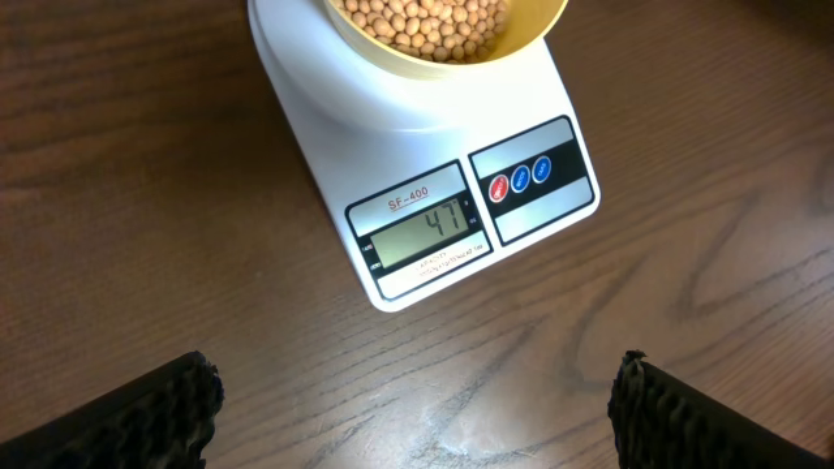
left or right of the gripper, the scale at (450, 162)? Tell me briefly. That's right.
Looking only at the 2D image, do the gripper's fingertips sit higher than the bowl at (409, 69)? No.
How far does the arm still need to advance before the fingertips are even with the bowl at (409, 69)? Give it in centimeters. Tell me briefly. Approx. 11.9 centimeters.
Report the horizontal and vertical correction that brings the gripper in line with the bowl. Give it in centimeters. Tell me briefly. About 0.4 centimeters to the left and 5.7 centimeters up.
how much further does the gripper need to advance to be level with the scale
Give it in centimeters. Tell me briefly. Around 15.1 centimeters forward.
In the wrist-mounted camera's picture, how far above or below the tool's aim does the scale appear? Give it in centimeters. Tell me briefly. Move 0.7 centimeters up.
